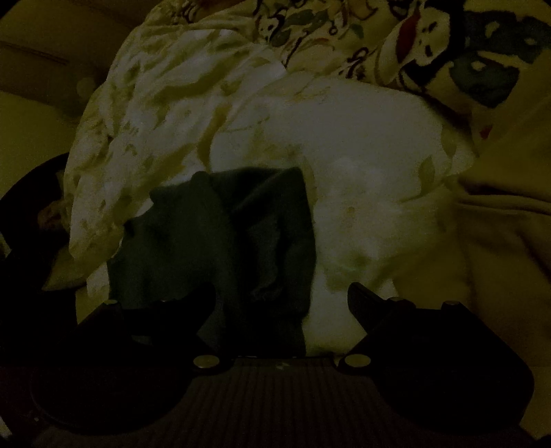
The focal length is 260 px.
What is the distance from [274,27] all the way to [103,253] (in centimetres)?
50.2

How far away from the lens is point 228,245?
0.183 metres

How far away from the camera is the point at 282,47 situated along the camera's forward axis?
0.253m

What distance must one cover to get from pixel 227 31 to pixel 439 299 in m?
0.434

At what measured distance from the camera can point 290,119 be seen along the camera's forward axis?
0.179 meters

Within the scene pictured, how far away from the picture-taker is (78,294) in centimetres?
71.3

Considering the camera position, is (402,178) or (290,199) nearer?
(402,178)

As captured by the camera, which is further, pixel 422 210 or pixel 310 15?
pixel 310 15

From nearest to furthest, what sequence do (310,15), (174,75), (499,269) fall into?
(499,269) < (310,15) < (174,75)

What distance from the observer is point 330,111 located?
6.26 inches

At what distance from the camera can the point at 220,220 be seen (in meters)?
0.192

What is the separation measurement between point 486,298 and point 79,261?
656mm

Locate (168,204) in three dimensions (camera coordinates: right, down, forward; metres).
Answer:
(-0.117, -0.025, 0.242)

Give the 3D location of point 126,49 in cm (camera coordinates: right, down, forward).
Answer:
(-33.1, -37.8, 36.3)

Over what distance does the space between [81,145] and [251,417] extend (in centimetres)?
76.0

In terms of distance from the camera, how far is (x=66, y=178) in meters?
0.509

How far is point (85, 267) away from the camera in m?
0.447

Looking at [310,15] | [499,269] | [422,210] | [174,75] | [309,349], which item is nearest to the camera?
[499,269]

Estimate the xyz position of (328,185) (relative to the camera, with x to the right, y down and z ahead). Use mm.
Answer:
(28, -28, 159)

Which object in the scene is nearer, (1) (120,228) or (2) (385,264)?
(2) (385,264)

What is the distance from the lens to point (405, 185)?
128mm

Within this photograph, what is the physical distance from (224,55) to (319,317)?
35.8 centimetres

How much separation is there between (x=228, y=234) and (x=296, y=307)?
72 millimetres
